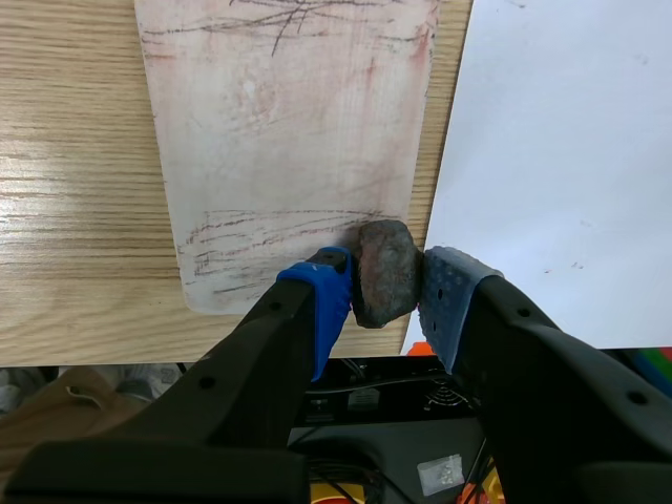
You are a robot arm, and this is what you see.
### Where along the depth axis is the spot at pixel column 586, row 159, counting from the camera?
12.9 centimetres.

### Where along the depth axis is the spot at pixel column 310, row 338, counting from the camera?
11.8 centimetres.

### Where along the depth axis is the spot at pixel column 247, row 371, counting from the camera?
8.0 centimetres.

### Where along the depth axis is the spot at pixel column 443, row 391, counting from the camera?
44.2 centimetres.

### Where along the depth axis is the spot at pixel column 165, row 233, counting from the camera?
12.4 centimetres.

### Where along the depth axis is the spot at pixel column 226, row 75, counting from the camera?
9.5 centimetres.

